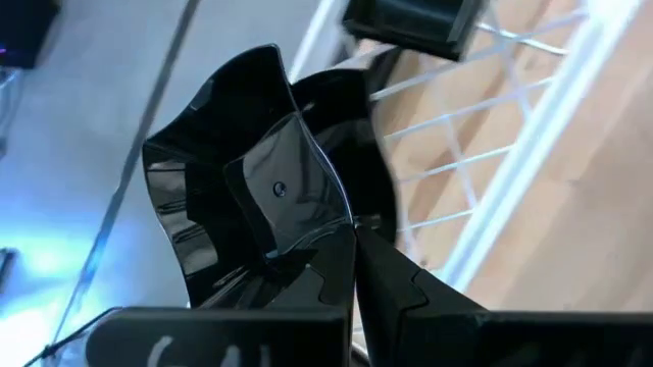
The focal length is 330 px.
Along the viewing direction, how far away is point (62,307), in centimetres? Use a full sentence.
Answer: The estimated depth of point (62,307) from the camera is 192.2 cm.
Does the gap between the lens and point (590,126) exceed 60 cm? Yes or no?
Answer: no
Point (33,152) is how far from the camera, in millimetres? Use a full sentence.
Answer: In this image, the depth of point (33,152) is roughly 2041 mm.
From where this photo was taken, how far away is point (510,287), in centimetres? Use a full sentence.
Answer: Relative to the camera, point (510,287) sits at a depth of 28.5 cm.
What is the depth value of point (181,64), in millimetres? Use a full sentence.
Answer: Point (181,64) has a depth from the camera of 1588 mm.
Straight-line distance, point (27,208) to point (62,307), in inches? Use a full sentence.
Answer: The distance of point (27,208) from point (62,307) is about 26.7 in.
